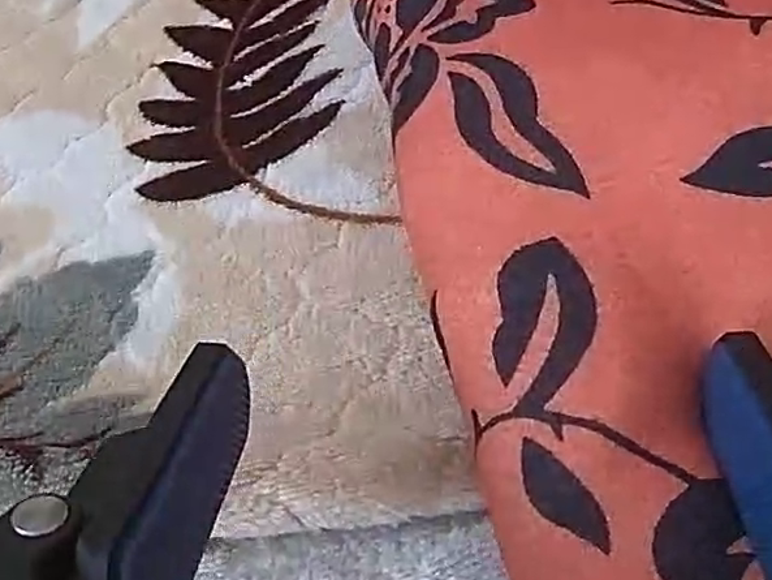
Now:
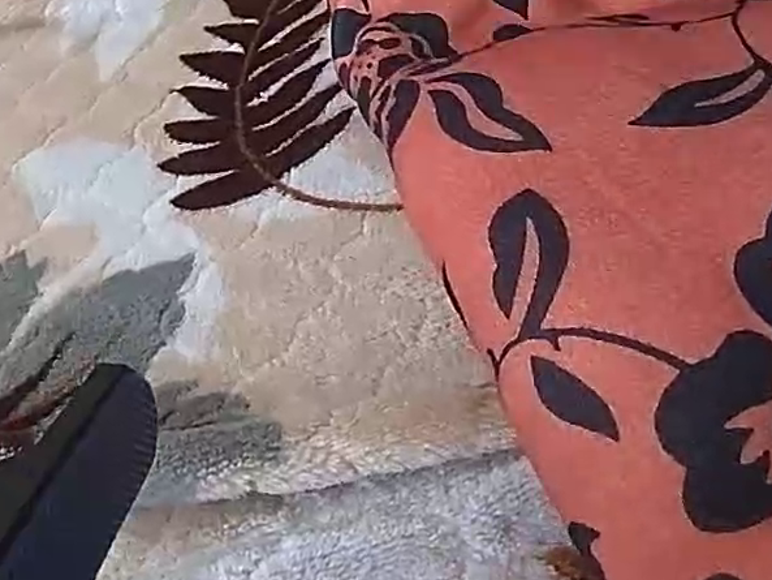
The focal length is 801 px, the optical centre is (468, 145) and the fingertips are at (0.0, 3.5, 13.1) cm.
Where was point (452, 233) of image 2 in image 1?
[454, 267]
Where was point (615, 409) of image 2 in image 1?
[610, 519]
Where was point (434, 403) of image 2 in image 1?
[395, 455]
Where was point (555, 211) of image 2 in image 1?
[582, 273]
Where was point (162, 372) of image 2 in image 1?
[106, 381]
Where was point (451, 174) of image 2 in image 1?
[462, 193]
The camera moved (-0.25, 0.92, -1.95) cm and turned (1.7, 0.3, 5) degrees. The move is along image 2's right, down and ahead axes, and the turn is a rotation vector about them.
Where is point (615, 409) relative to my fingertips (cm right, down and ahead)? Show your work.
Match in image 1: (610, 519)
Lens distortion: too large to triangulate
Depth: about 11.7 cm
Right of the camera: about 2.3 cm
Down from the camera: about 4.1 cm
Offset = (right, down, depth) - fingertips = (2.3, 4.1, 11.7) - (0.0, 3.5, 13.1) = (2.3, 0.6, -1.4) cm
If I closed now, would that point be between the fingertips? maybe
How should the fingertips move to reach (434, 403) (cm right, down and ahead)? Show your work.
Match in image 1: (395, 455)
Lens distortion: significant, but it mostly cancels in the depth
With the camera's turn undone = (395, 455) rotated by (-1.7, -0.3, -5) degrees = (419, 488)
Disparity in y = 488 - 403 = 85 px
Pixels from centre = 488 - 145 = 343 px
Depth = (focal length * move down - pixels from centre * move ahead) / disparity = (801 * 0.92 - 343 * (-1.95)) / 85 = (736.92 - (-668.85)) / 85 = 1405.77 / 85 = 16.5 cm
Right of the camera: about -0.7 cm
Down from the camera: about 5.5 cm
Offset = (right, down, depth) - fingertips = (-0.7, 5.5, 16.5) - (0.0, 3.5, 13.1) = (-0.7, 2.0, 3.4) cm
If I closed now, would that point be between the fingertips? no
